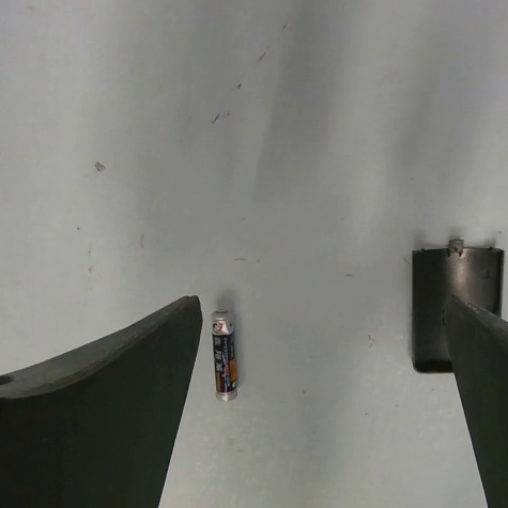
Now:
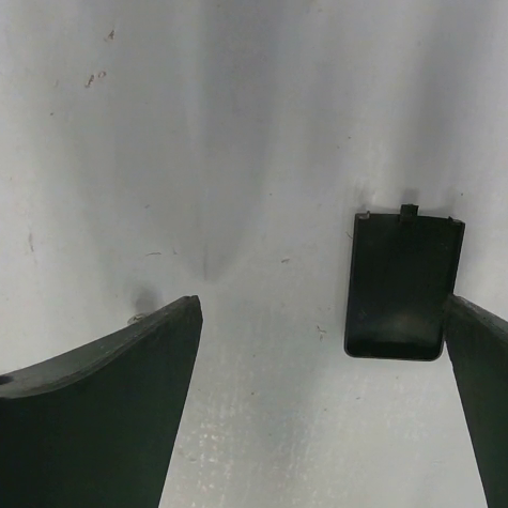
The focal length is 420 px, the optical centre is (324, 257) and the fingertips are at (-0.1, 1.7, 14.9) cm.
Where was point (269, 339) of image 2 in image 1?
[325, 343]
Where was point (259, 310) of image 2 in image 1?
[321, 317]
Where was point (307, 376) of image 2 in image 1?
[354, 381]
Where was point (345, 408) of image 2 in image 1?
[384, 414]
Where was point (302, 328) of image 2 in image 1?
[355, 336]
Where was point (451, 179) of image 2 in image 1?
[490, 219]
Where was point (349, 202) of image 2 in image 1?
[406, 238]
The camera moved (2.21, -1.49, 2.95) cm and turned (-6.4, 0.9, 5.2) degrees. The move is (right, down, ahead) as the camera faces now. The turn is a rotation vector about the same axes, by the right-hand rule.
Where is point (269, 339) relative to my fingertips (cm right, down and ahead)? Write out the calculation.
In image 1: (325, 343)
Lens distortion: small
With the camera's turn undone = (325, 343) rotated by (6.4, -0.9, -5.2) degrees = (324, 295)
Disparity in x = 324 − 269 = 55 px
Pixels from centre = 324 − 324 = 0 px
Depth = (focal length × move right − pixels from centre × move ahead) ÷ disparity = (420 × 2.21 − 0 × 2.95) ÷ 55 = (928.2 − 0) ÷ 55 = 928.2 ÷ 55 = 16.9 cm
Right of the camera = (x − centre x) × depth ÷ focal length = (269 − 324) × 16.9 ÷ 420 = -2.2 cm
Down from the camera = (y − centre y) × depth ÷ focal length = (339 − 257) × 16.9 ÷ 420 = 3.3 cm
From the fingertips = (right, down, depth) − fingertips = (-2.2, 3.3, 16.9) − (-0.1, 1.7, 14.9) = (-2.1, 1.6, 2.0) cm
Between the fingers? no
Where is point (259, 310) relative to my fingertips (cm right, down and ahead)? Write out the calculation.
In image 1: (321, 317)
Lens distortion: small
With the camera's turn undone = (321, 317) rotated by (6.4, -0.9, -5.2) degrees = (318, 270)
Disparity in x = 318 − 259 = 59 px
Pixels from centre = 318 − 324 = -6 px
Depth = (focal length × move right − pixels from centre × move ahead) ÷ disparity = (420 × 2.21 − (-6) × 2.95) ÷ 59 = (928.2 − (-17.7)) ÷ 59 = 945.9 ÷ 59 = 16.0 cm
Right of the camera = (x − centre x) × depth ÷ focal length = (259 − 324) × 16.0 ÷ 420 = -2.5 cm
Down from the camera = (y − centre y) × depth ÷ focal length = (310 − 257) × 16.0 ÷ 420 = 2.0 cm
From the fingertips = (right, down, depth) − fingertips = (-2.5, 2.0, 16.0) − (-0.1, 1.7, 14.9) = (-2.4, 0.3, 1.1) cm
Between the fingers? maybe
